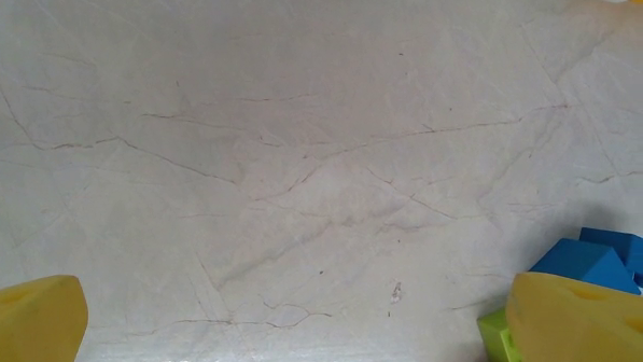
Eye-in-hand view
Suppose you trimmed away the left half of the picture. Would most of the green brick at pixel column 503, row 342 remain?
yes

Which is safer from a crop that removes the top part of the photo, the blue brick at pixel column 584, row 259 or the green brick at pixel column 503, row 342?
the green brick

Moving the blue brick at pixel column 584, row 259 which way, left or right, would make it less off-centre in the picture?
left

